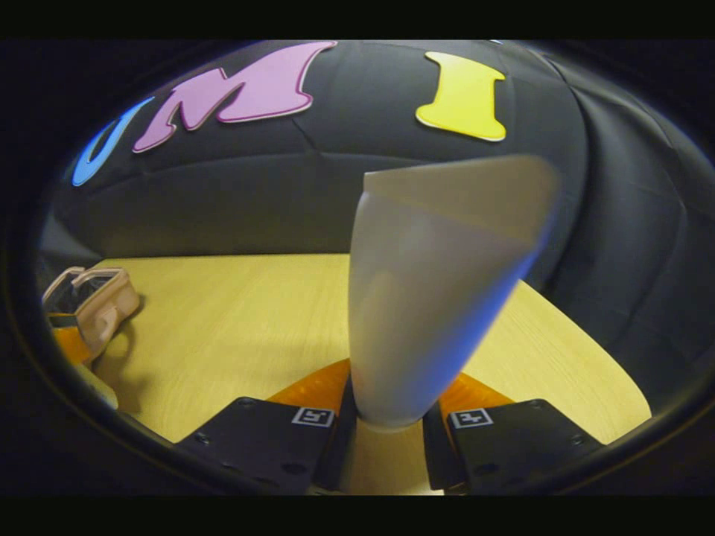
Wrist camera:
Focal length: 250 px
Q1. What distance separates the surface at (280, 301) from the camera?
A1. 29.9 centimeters

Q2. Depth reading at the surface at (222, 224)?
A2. 38.2 centimeters

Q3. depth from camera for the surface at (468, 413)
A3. 6.4 centimeters

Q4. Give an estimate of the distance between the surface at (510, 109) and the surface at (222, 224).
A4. 57.3 centimeters

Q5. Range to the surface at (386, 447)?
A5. 10.8 centimeters

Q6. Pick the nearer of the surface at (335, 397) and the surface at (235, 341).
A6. the surface at (335, 397)

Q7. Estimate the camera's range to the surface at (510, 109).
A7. 26.4 centimeters

